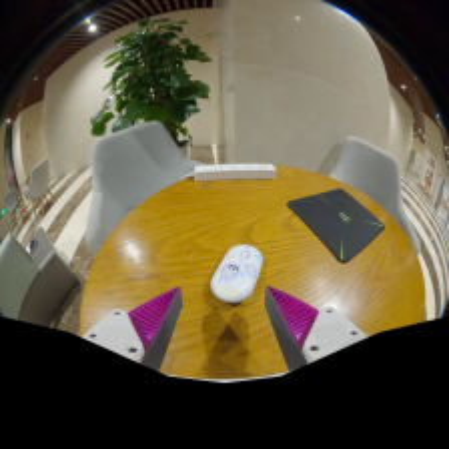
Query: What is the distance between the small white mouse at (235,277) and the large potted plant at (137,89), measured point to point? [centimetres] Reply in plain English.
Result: The estimated distance from the large potted plant at (137,89) to the small white mouse at (235,277) is 141.0 centimeters.
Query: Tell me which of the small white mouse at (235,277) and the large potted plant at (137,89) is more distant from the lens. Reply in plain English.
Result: Comparing how far the small white mouse at (235,277) and the large potted plant at (137,89) are from the camera, the farther is the large potted plant.
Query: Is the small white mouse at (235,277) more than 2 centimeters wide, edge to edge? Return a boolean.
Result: True
